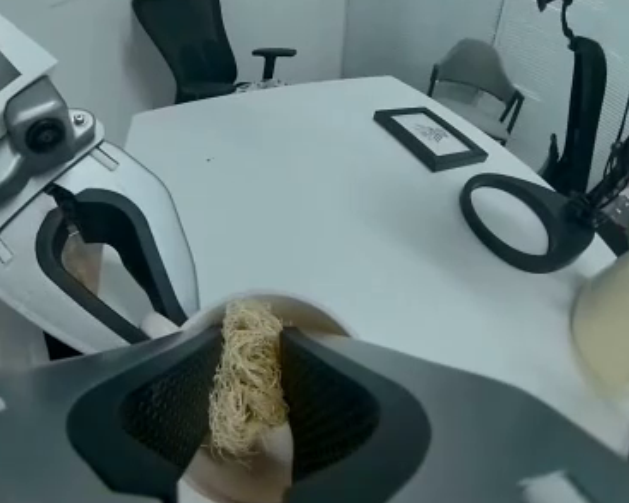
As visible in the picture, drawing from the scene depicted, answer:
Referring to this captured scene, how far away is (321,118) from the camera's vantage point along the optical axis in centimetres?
38.2

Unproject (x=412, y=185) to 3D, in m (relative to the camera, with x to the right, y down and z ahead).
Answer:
(0.119, -0.075, 0.303)

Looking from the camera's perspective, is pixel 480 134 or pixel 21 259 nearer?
pixel 21 259

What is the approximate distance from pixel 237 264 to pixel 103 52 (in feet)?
4.47

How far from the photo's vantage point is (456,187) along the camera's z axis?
1.023 ft

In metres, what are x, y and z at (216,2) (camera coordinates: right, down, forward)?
(-0.435, -1.237, 0.861)

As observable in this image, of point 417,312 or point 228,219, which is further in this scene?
point 228,219

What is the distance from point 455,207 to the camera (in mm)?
289

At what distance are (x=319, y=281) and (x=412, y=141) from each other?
256 millimetres

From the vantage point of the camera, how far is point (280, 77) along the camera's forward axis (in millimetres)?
1492

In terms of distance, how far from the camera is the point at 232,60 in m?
1.09

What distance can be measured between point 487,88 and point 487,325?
1.60 metres

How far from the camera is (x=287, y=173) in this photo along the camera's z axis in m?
0.29

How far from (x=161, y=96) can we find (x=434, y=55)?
1724 mm

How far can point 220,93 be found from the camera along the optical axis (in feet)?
2.62

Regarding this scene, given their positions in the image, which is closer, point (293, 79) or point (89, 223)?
point (89, 223)

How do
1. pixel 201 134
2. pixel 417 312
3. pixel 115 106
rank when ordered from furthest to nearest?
pixel 115 106, pixel 201 134, pixel 417 312

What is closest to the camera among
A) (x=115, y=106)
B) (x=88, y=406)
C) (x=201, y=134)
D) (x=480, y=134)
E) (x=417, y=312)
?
(x=88, y=406)

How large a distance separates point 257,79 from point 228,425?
1775 millimetres

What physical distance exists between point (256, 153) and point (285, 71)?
5.248 feet

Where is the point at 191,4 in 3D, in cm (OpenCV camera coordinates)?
(-52.2, -113.1, 76.2)

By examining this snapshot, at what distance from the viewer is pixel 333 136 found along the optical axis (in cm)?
35.2

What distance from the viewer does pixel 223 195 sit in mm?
263
